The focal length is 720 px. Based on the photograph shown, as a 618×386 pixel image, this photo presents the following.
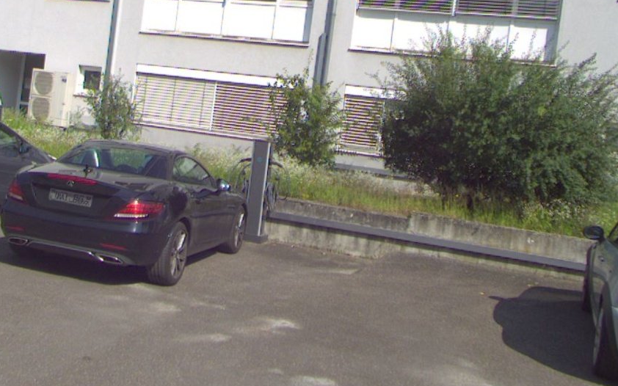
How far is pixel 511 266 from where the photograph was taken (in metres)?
10.4

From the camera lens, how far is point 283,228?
11135mm

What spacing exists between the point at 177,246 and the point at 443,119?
563 centimetres

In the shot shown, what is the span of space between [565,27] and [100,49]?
420 inches

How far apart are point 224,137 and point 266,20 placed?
2.84 meters

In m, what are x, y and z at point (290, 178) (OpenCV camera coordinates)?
(-0.31, -0.22, 11.28)

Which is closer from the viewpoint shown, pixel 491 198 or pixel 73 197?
pixel 73 197

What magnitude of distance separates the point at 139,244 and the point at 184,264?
3.00ft

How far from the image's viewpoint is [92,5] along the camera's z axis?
17.7 metres

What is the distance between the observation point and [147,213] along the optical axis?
6603 millimetres

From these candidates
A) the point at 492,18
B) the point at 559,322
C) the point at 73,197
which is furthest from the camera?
the point at 492,18

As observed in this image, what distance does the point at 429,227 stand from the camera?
10.7 metres

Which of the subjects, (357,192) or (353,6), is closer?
(357,192)

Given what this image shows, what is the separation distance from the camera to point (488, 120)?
34.9 ft

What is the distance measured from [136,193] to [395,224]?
503cm

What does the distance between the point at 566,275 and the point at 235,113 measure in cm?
891

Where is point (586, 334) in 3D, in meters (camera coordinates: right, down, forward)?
(2.71, 1.34, 7.74)

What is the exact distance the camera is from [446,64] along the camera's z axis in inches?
457

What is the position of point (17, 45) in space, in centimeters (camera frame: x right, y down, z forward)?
(-773, -374, 1821)

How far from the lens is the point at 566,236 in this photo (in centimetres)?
1059

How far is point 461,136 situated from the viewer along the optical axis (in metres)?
11.0

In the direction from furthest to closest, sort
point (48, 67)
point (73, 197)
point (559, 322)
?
point (48, 67), point (559, 322), point (73, 197)

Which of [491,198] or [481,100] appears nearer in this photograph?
[481,100]
